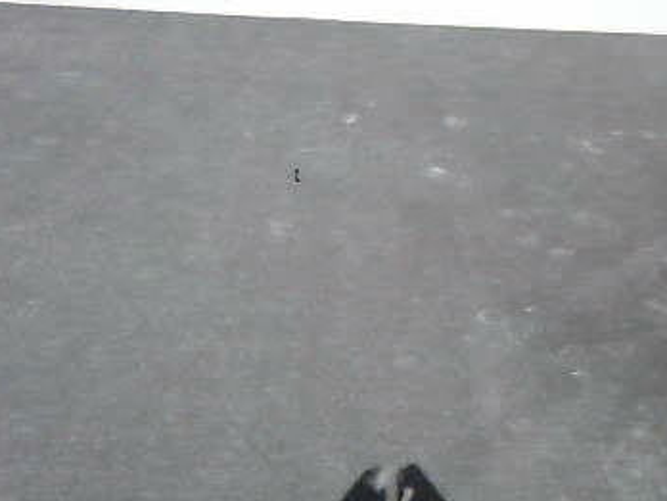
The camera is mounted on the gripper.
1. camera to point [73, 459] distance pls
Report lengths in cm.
28.8
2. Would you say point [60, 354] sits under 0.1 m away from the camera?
No.
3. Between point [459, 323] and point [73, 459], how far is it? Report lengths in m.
0.158
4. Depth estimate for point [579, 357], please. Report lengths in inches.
13.4
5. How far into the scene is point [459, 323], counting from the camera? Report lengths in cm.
35.8
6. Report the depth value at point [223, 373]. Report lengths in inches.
12.9
